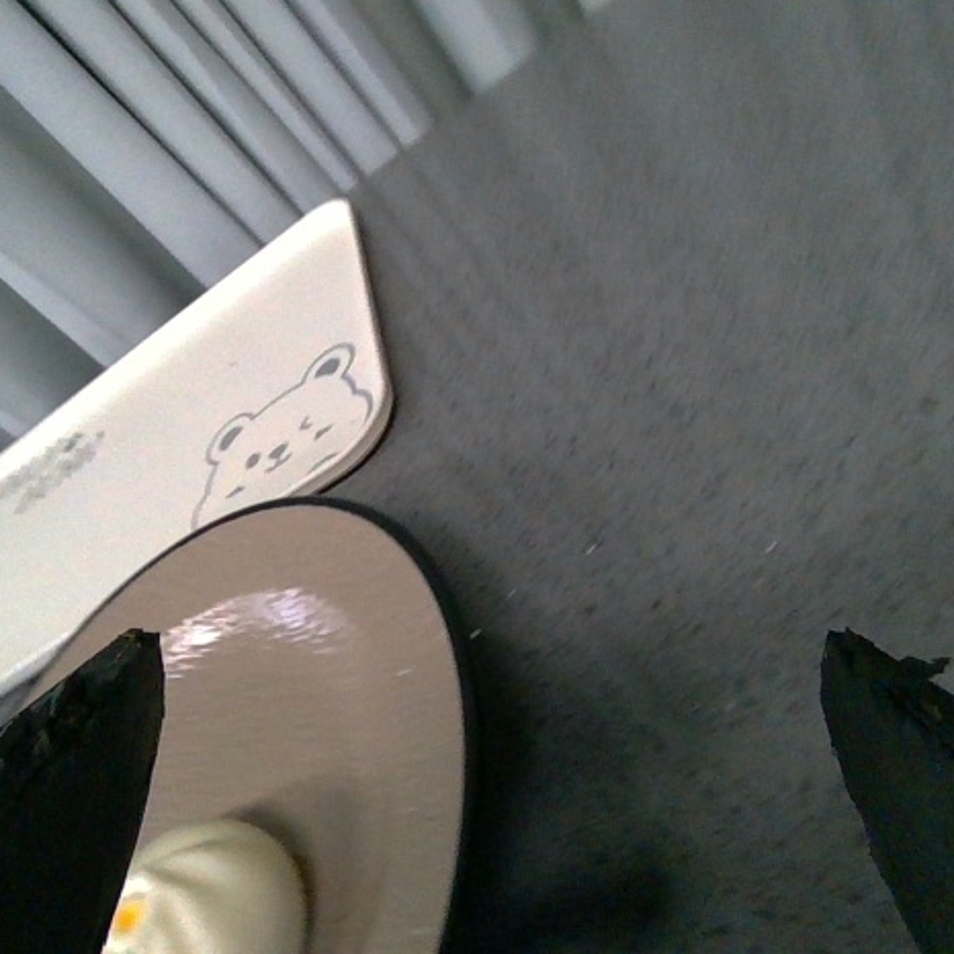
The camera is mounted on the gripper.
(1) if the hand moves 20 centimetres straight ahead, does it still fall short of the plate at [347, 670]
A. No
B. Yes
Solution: A
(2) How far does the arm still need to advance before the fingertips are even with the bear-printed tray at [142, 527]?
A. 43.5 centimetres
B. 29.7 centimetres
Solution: B
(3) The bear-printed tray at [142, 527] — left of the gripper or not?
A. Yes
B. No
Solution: A
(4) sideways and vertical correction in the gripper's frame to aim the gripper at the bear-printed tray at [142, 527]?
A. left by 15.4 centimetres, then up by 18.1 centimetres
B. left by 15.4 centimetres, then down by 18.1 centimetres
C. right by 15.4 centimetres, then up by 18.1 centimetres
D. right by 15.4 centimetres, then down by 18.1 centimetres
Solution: B
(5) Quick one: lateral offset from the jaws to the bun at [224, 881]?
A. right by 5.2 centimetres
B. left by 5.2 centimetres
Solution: B
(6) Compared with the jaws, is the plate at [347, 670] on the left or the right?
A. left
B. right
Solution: A
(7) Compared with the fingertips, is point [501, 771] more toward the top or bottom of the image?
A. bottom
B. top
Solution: A
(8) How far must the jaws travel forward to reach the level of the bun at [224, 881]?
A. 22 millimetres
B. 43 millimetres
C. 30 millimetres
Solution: B
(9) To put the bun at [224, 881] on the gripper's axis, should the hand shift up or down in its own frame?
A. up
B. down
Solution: B
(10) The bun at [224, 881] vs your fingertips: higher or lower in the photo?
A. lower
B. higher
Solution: A
